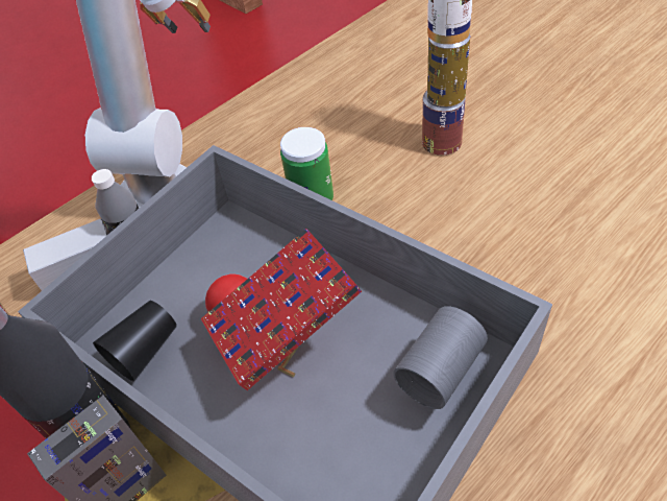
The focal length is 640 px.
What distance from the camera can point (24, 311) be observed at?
88.9 cm

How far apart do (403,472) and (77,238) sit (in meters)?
0.62

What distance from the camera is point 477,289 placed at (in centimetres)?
87.6

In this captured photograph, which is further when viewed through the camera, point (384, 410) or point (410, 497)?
point (384, 410)

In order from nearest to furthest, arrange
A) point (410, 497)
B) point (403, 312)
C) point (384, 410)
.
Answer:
point (410, 497), point (384, 410), point (403, 312)

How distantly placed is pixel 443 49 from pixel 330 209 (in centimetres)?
31.4

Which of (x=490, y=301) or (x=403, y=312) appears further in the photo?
(x=403, y=312)

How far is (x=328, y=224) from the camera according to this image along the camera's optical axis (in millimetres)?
1001

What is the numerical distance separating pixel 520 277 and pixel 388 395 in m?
0.29

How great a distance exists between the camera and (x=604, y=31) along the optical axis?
1387mm

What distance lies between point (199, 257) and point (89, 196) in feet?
0.94

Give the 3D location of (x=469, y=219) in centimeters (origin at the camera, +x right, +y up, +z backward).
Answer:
(22.9, 5.2, -108.1)

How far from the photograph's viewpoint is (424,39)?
1431mm

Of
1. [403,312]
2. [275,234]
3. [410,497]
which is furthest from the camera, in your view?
[275,234]

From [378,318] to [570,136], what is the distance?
53.3 centimetres

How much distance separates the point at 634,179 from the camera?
1.11 m

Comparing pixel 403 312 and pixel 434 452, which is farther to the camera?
pixel 403 312

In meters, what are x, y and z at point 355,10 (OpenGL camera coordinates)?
(0.097, 1.033, -2.775)

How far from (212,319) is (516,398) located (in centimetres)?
43.0

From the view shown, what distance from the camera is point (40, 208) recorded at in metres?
2.16

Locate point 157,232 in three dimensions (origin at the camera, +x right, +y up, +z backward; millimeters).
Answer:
(-284, 30, -1039)

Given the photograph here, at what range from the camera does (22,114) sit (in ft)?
8.25

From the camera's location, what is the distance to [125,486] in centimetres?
79.1
